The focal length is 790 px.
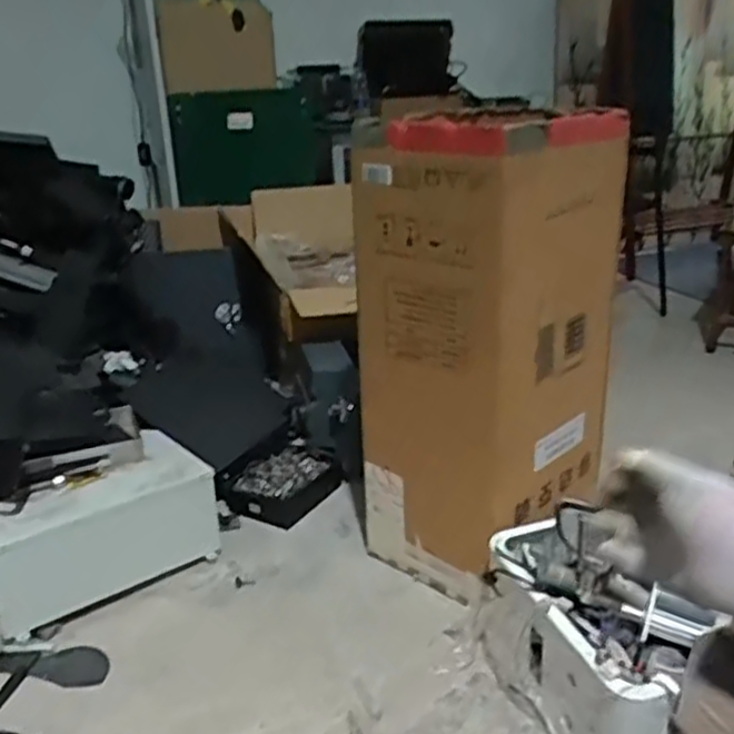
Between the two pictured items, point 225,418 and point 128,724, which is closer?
point 128,724

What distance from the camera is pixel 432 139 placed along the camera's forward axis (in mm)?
1124

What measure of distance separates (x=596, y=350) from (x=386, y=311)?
382 millimetres

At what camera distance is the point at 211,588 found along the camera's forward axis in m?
1.501

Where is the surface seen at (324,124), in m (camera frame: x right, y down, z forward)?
(-0.127, -0.723, 2.337)

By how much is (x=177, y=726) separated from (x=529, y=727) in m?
0.534

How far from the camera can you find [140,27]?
2277 millimetres

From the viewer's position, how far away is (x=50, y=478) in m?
1.457

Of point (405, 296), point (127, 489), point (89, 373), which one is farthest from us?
point (89, 373)

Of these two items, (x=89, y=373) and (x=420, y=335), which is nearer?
(x=420, y=335)

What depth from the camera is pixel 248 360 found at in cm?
212.2

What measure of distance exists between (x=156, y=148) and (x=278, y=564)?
1355 millimetres

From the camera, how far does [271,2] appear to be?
242.3cm

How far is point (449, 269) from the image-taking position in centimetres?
117.5

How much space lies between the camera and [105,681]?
1.303 metres

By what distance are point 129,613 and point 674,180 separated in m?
2.220

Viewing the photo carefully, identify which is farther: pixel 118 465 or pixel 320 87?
pixel 320 87

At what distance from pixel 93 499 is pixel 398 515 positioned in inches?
21.70

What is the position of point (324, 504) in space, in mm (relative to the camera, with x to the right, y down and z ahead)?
(-93, 298, 1704)

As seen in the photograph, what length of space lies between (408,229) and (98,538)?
76.7 centimetres

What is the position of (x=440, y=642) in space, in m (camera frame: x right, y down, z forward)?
(0.125, 0.464, 1.325)

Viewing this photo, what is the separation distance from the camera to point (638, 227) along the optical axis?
2.504 m

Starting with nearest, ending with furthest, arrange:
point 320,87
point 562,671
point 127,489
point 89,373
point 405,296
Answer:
1. point 562,671
2. point 405,296
3. point 127,489
4. point 89,373
5. point 320,87
